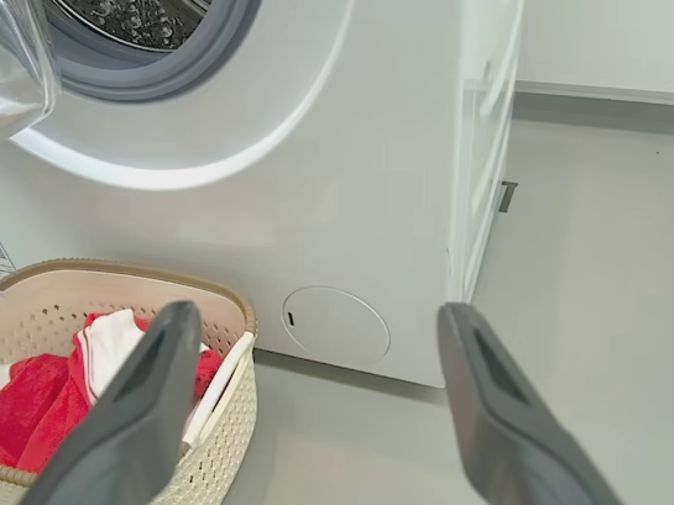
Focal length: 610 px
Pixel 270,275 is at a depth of 0.561 m.
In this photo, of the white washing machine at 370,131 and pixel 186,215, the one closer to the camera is the white washing machine at 370,131.
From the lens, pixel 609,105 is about 1.113 m away.
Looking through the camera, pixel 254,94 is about 0.482 m away.
